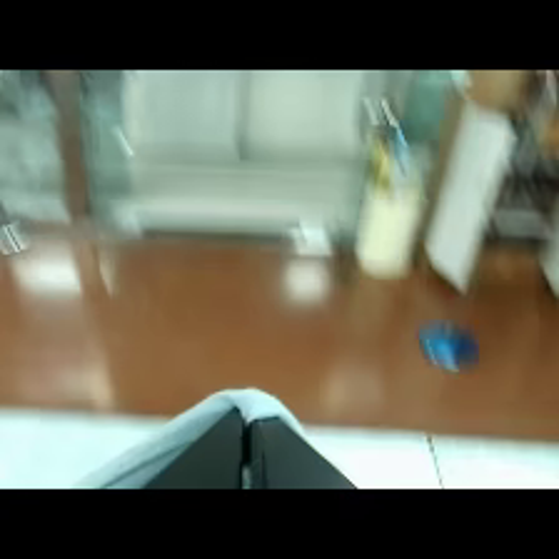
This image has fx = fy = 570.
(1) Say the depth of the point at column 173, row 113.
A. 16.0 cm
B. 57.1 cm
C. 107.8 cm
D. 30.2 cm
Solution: C. 107.8 cm
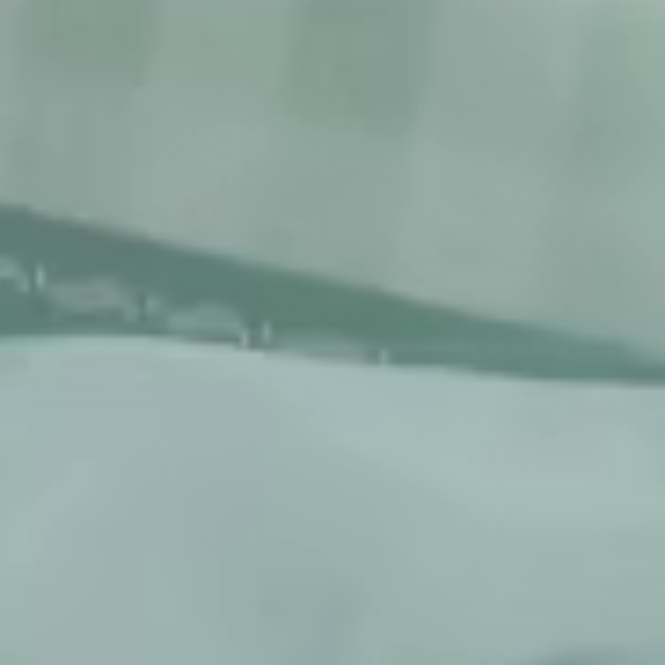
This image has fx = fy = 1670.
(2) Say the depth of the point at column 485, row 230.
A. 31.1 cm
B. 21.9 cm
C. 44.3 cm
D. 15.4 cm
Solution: C. 44.3 cm
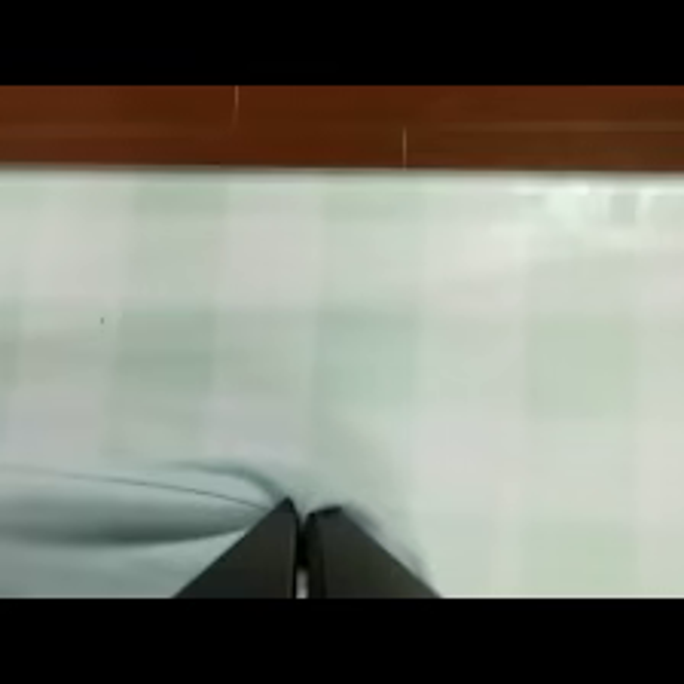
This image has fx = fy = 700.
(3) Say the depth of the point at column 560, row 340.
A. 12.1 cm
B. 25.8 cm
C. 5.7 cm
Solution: B. 25.8 cm
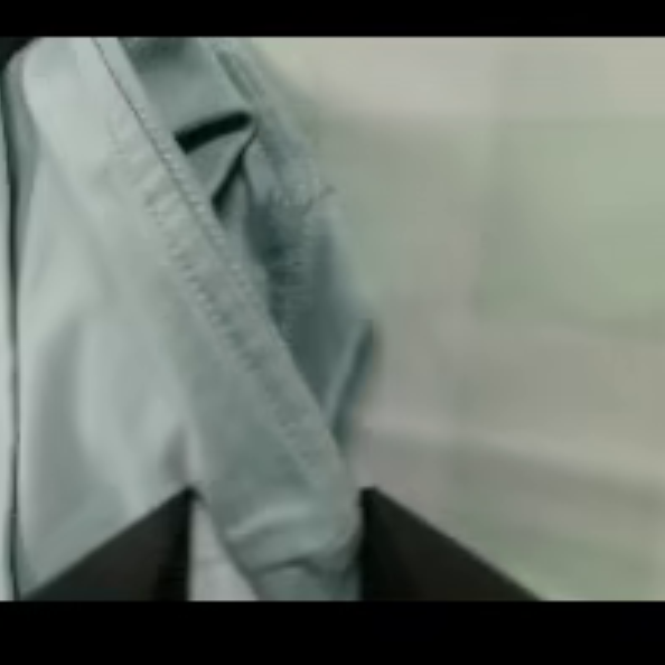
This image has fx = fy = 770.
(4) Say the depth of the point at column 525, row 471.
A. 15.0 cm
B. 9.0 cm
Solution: A. 15.0 cm
